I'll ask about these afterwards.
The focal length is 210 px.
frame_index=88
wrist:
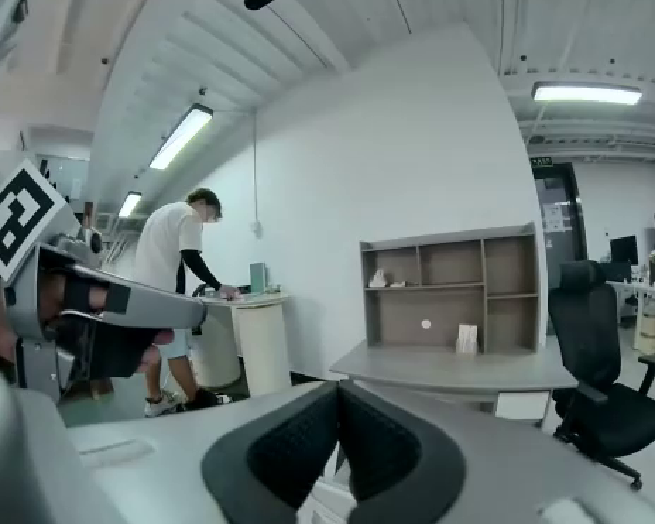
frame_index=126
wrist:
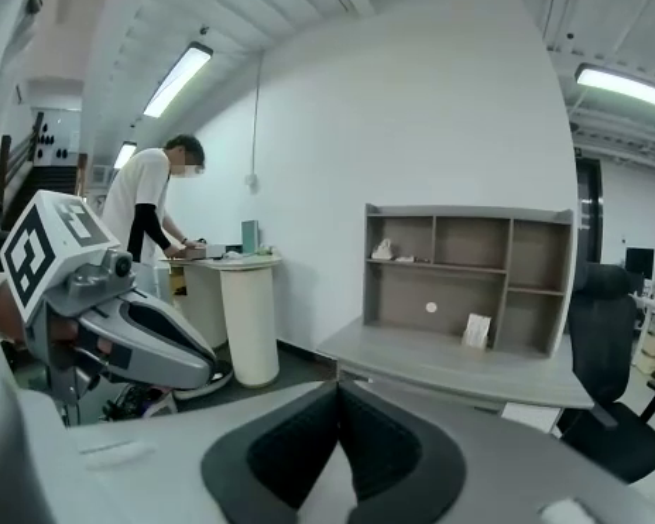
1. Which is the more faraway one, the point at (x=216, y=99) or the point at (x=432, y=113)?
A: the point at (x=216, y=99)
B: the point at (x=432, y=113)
A
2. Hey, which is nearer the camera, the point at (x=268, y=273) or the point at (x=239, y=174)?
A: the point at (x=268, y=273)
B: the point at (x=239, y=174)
A
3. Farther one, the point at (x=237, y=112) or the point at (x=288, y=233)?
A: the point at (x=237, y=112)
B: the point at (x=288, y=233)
A
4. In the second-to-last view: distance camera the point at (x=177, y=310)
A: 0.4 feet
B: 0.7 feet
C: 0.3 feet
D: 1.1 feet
A
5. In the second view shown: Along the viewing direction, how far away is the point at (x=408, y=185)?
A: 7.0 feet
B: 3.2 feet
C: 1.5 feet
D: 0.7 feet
B
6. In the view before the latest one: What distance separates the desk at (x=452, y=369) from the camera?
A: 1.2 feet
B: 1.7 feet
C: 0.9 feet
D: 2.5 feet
D
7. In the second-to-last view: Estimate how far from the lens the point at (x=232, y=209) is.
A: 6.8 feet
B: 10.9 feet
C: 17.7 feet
A
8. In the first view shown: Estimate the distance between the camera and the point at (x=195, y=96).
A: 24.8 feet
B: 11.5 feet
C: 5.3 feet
C
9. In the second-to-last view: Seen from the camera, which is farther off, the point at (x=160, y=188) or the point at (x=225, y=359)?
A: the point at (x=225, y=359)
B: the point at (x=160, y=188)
B
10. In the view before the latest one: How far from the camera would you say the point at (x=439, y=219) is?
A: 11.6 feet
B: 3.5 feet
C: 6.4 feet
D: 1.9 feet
B
